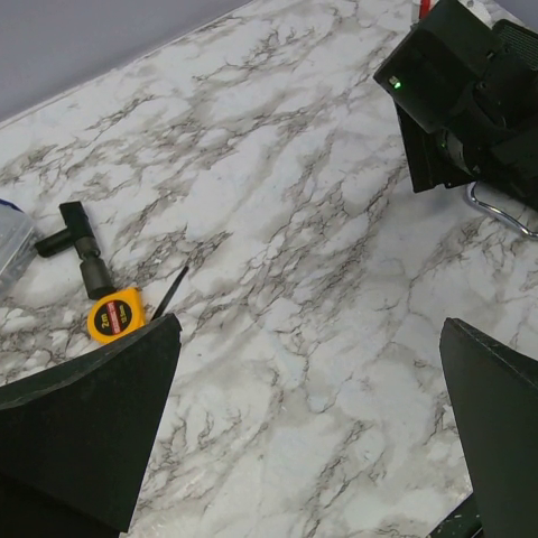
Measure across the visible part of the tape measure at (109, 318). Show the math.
Actual size ≈ 5.9 cm
Edges: (87, 329), (140, 303)
Apparent size = √((140 - 87)² + (329 - 303)²) = 59 px
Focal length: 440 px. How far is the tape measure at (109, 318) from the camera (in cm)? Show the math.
Distance from the camera = focal length · actual size / apparent size = 440 · 5.9 / 59 = 44.0 cm
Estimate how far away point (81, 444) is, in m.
0.092
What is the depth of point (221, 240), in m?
0.520
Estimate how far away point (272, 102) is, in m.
0.604
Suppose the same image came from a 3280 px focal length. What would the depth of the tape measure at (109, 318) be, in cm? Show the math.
Distance from the camera = focal length · actual size / apparent size = 3280 · 5.9 / 59 = 328.0 cm
